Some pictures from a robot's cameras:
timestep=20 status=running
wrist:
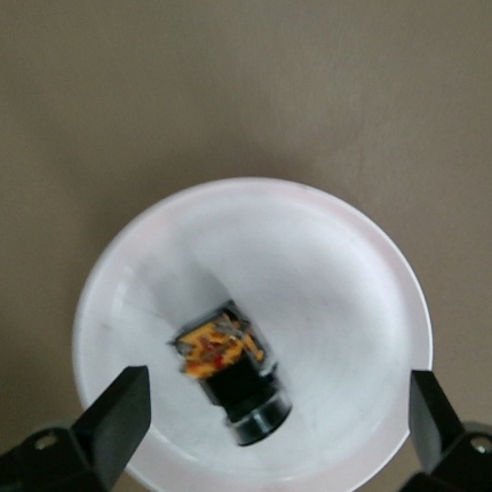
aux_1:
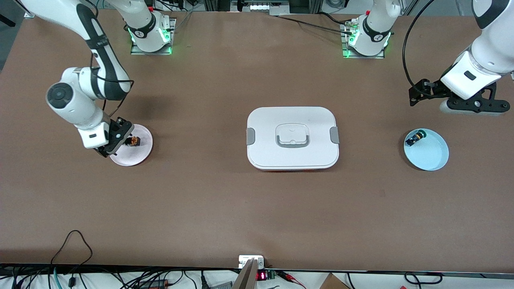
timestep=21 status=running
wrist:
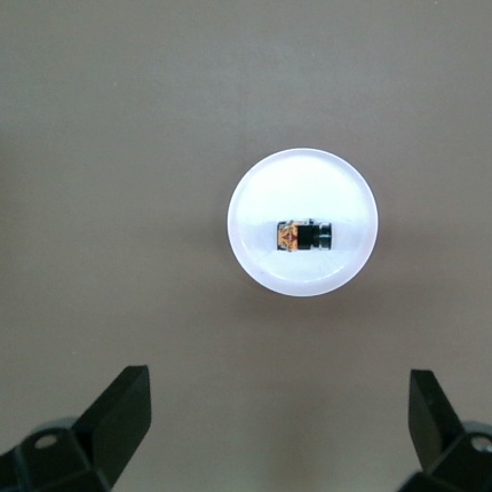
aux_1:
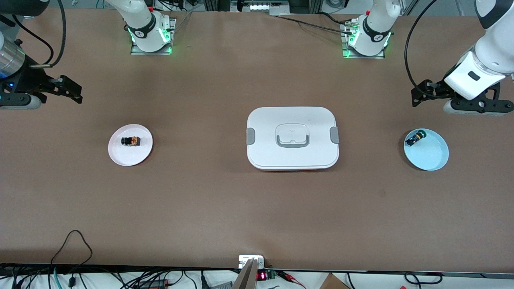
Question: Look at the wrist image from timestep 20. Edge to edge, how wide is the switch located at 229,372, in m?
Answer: 0.037 m

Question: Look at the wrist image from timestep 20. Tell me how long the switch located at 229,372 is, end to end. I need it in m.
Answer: 0.065 m

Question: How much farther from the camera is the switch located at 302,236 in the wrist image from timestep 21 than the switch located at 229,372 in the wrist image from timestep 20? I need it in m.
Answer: 0.317 m

